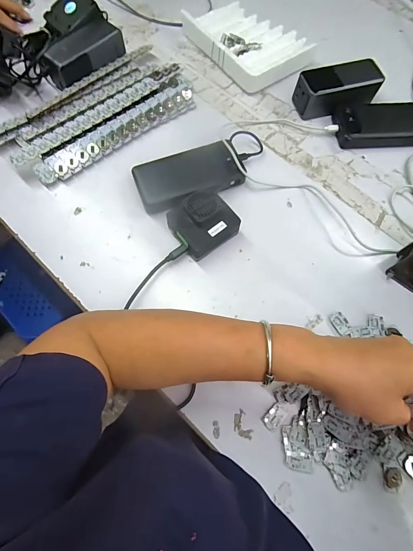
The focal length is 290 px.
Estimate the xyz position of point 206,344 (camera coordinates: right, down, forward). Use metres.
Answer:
(0.000, 0.059, 0.249)

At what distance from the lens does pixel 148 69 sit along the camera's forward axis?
49.9 centimetres

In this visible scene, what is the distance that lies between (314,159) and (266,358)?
362 millimetres

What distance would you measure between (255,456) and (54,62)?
62.1 centimetres

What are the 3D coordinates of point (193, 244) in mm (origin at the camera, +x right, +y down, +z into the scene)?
(-17, -41, 376)

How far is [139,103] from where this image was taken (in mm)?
466

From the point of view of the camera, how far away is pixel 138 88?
0.475m

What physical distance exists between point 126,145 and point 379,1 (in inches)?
24.30

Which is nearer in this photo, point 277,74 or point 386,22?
point 277,74

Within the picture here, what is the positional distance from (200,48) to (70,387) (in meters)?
0.596

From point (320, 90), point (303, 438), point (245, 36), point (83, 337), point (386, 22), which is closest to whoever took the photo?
point (83, 337)

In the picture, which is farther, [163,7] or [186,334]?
[163,7]

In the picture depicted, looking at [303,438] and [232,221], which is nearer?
[303,438]

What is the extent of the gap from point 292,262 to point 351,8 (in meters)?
0.601

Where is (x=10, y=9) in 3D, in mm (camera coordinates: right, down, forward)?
(-366, -495, 545)

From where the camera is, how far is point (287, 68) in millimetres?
499

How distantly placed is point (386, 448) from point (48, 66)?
704mm

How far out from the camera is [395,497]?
1.027ft

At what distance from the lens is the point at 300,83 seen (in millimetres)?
465

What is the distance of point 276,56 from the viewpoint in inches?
19.40

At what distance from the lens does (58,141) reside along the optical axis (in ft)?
1.420

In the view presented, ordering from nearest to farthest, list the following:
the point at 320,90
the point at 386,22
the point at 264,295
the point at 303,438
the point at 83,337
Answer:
the point at 83,337, the point at 303,438, the point at 264,295, the point at 320,90, the point at 386,22

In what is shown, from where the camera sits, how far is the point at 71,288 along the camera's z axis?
1.257ft
